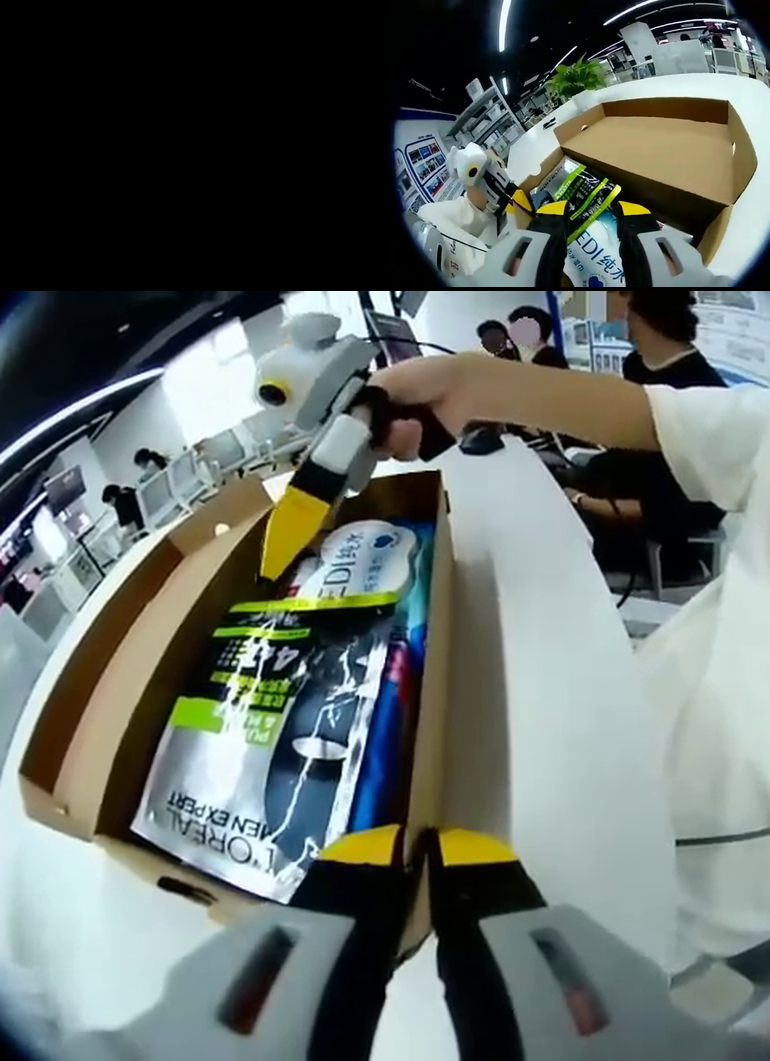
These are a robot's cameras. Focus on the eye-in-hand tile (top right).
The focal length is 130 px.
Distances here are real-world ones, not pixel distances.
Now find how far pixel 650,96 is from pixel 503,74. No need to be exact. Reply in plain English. Straight line: 416 cm.
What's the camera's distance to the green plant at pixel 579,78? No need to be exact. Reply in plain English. I'd estimate 62 cm.
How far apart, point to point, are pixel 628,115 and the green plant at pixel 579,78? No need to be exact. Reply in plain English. Approximately 48 cm.
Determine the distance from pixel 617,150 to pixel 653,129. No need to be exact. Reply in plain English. Just about 7 cm.
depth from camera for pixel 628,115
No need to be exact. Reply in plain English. I'd say 28 cm.
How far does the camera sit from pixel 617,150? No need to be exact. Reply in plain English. The camera is 17 cm from pixel 617,150.
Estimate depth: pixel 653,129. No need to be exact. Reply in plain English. Estimated at 19 cm.
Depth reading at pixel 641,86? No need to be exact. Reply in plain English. That's 70 cm.
